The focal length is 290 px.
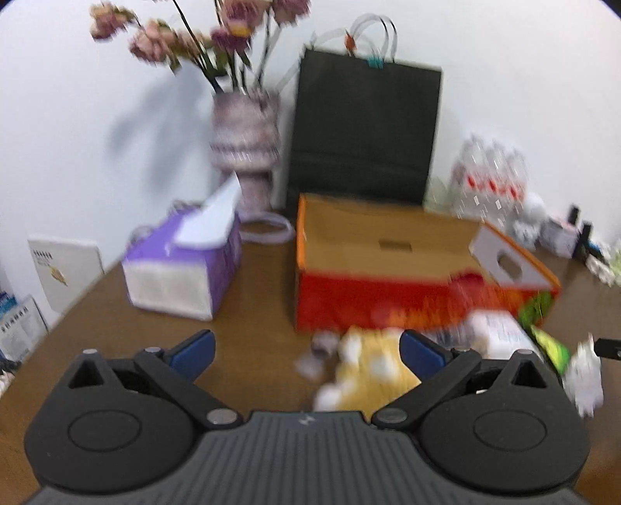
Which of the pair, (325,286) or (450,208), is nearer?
(325,286)

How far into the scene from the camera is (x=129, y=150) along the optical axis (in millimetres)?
595

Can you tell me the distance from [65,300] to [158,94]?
85.6cm

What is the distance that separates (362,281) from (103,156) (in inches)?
29.61

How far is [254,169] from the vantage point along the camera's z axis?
0.50 m

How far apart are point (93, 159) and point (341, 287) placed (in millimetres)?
770

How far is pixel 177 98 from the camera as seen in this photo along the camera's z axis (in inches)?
21.34

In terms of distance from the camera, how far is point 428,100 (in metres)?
0.42

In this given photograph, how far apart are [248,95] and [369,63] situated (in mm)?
222

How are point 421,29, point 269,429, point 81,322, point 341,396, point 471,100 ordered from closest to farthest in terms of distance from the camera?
point 269,429 < point 341,396 < point 81,322 < point 421,29 < point 471,100

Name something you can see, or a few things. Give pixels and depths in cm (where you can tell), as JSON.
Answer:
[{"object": "orange cardboard box", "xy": [388, 299], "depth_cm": 26.6}, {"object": "black paper bag", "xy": [365, 132], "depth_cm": 46.9}, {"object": "red rose", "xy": [470, 278]}, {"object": "purple tissue pack", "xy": [186, 268], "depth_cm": 25.7}, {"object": "white packet", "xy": [501, 330], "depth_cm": 23.3}, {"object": "green packet", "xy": [547, 346], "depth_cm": 23.9}]

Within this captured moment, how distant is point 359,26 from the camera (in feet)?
1.50

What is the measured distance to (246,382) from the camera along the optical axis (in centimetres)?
22.4

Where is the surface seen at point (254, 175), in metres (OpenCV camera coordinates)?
(-0.100, -0.159, 0.515)

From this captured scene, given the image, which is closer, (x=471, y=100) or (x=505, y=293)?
(x=505, y=293)

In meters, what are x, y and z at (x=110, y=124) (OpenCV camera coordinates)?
(-0.510, -0.353, 0.560)

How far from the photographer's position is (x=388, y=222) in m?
0.47

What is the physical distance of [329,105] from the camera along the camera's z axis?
45.1 centimetres
